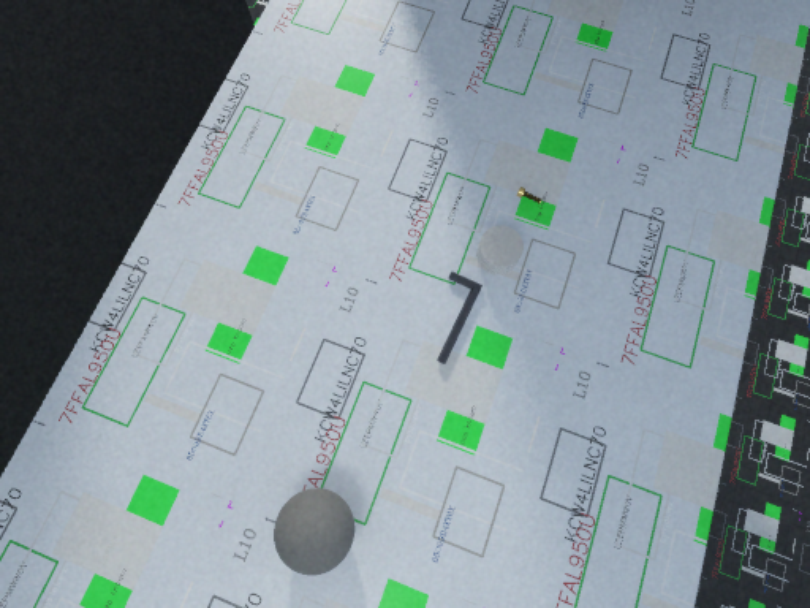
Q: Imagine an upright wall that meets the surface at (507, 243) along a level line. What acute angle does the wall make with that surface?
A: 90°
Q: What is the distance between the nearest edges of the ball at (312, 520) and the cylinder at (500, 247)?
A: 217 millimetres
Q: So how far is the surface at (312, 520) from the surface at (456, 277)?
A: 220 millimetres
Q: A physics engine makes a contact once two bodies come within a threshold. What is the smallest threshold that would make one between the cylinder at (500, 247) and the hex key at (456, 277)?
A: 14 millimetres
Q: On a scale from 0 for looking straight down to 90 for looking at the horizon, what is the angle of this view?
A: 16°
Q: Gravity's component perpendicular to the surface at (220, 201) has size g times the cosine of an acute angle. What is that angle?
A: 0°
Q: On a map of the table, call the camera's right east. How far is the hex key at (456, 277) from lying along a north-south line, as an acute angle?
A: 27°
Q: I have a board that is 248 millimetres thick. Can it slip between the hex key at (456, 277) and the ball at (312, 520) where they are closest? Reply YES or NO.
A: NO
